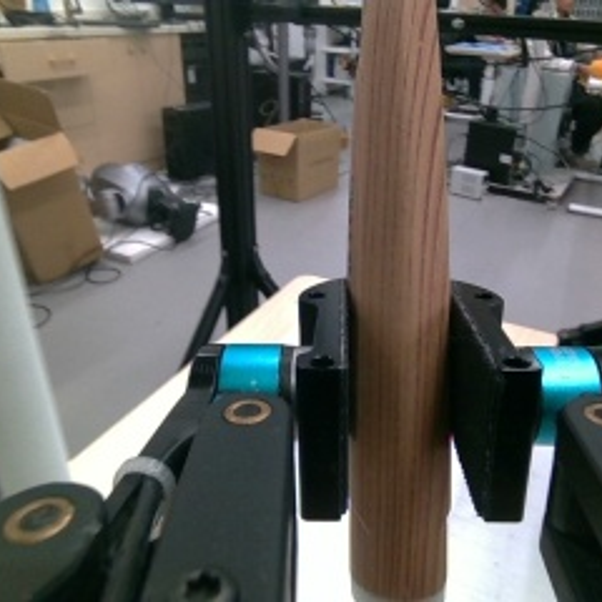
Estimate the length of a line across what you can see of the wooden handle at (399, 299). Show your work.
Actual size ≈ 1.6 cm
Opposite edges: (352, 299), (447, 299)
Size in pixels = 447 − 352 = 95 px
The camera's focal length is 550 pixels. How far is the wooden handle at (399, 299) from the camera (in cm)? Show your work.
Distance from the camera = focal length × actual size ÷ size in pixels = 550 × 1.6 ÷ 95 = 9.3 cm
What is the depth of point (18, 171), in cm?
180.8
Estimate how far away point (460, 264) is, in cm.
245.3
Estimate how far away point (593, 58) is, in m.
3.06
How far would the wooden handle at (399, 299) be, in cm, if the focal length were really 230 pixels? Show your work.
Distance from the camera = focal length × actual size ÷ size in pixels = 230 × 1.6 ÷ 95 = 3.9 cm
